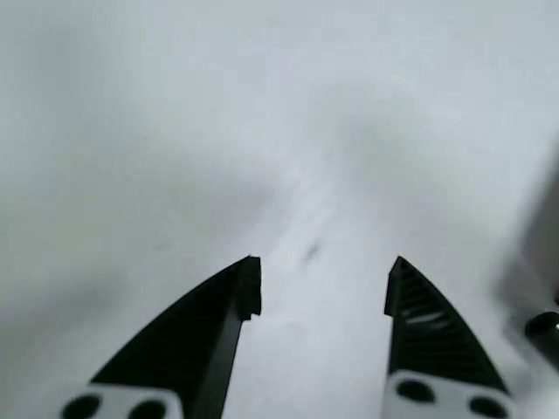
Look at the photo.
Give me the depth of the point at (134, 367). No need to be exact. 8 centimeters
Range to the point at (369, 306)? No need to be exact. 18 centimeters
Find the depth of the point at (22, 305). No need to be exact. 15 centimeters
